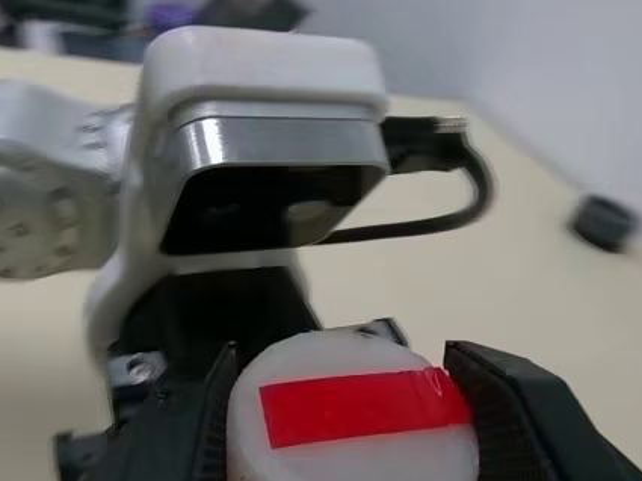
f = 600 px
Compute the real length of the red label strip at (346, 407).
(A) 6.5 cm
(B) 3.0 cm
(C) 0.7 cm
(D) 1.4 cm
(B) 3.0 cm
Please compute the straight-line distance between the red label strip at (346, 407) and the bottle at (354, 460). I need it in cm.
0.8 cm
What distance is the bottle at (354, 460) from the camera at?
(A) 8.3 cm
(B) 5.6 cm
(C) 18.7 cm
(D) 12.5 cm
(A) 8.3 cm
